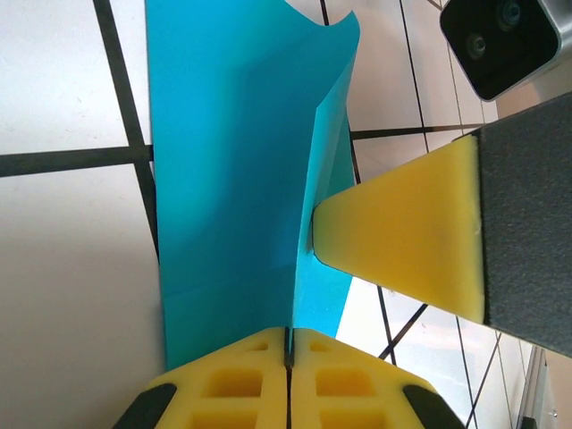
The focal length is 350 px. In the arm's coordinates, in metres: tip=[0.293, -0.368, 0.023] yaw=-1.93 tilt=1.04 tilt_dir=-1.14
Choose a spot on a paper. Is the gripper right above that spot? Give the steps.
Paper: at (248, 79)
Where the gripper would land: (251, 340)
Offset right in the picture ≈ -0.007 m
Offset up in the picture ≈ 0.079 m
Picture right, in the arm's axes = (cos(yaw), sin(yaw)) = (cos(-1.93), sin(-1.93)) = (-0.352, -0.936)
Picture up, in the arm's axes = (-sin(yaw), cos(yaw)) = (0.936, -0.352)
Move = offset right · picture right + offset up · picture up = -0.007 · (-0.352, -0.936) + 0.079 · (0.936, -0.352) = (0.076, -0.021) m
New position = tip + move = (0.293, -0.368) + (0.076, -0.021) = (0.369, -0.389) m
Distance to move = √(0.076² + (-0.021)²) = 0.079 m
Lined up (within 0.02 m)? 0.079 ≥ 0.02, so no
